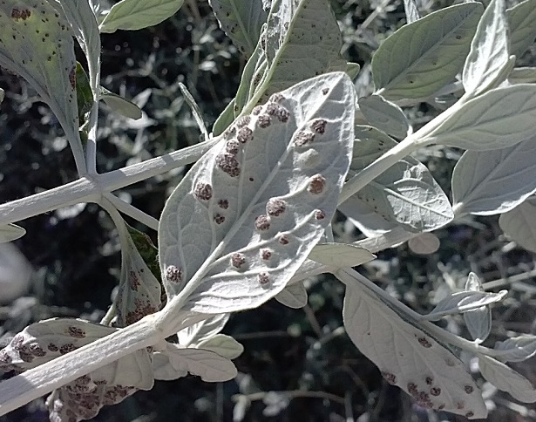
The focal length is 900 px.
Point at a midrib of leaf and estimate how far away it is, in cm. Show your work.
Position in the image: (422, 57)
Edges: (377, 94), (471, 13)
Span in pixels = sqrt((471 - 377)^2 + (94 - 13)^2) = 124 px
Actual span: about 1.8 cm
Depth = focal length * actual span / span in pixels = 900 * 1.8 / 124 = 13.1 cm
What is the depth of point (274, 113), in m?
0.107
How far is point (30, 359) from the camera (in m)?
0.120
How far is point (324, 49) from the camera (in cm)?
11.8
